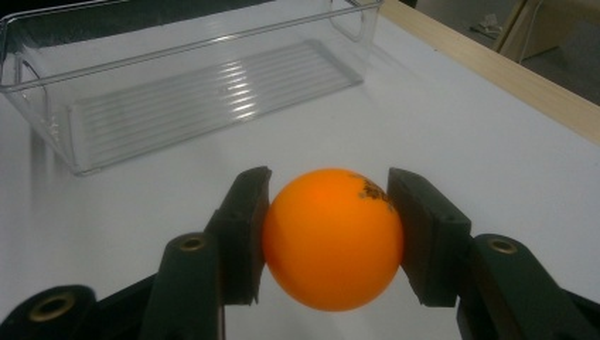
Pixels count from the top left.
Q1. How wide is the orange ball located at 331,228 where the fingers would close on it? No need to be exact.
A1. Approximately 3 cm

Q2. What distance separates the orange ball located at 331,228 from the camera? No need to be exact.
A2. Approximately 6 cm

